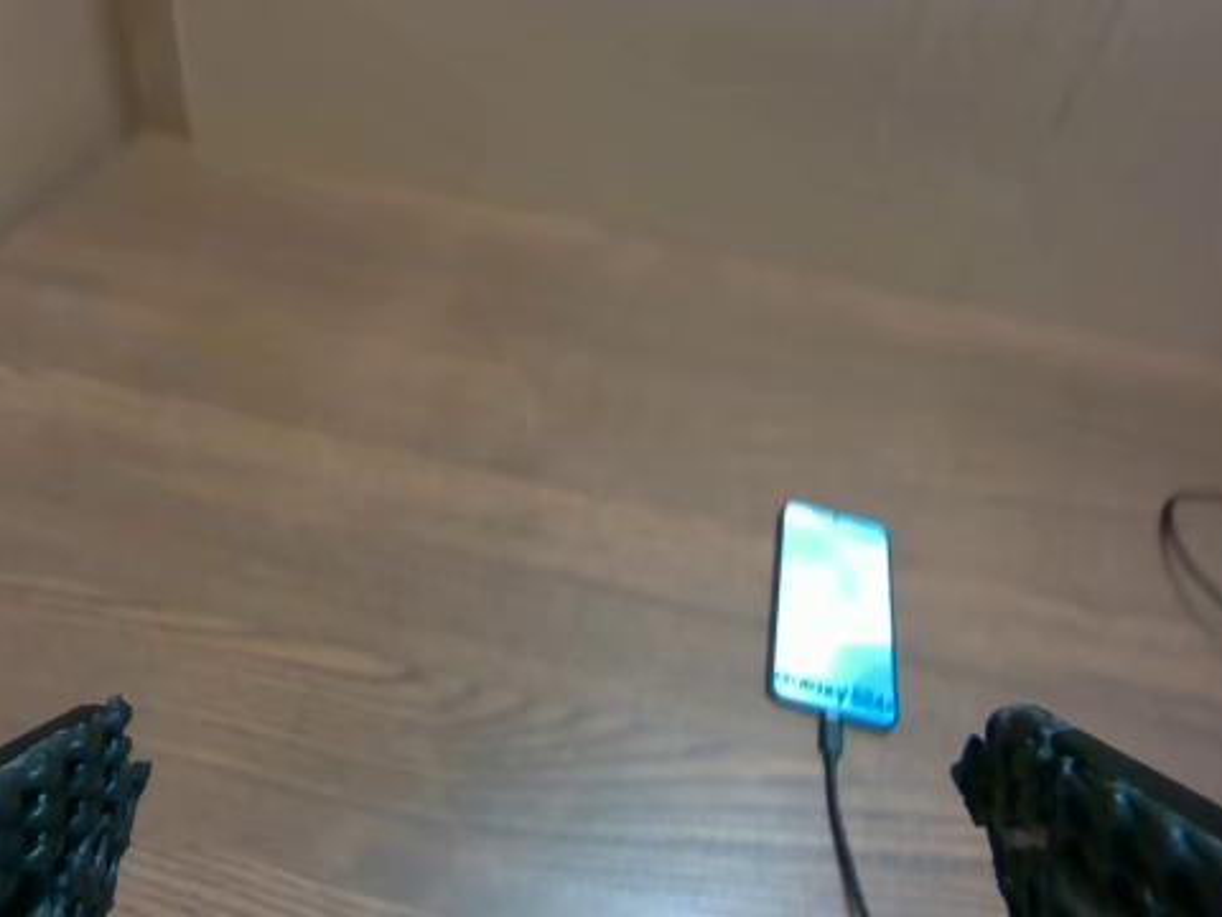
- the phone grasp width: 0.08 metres
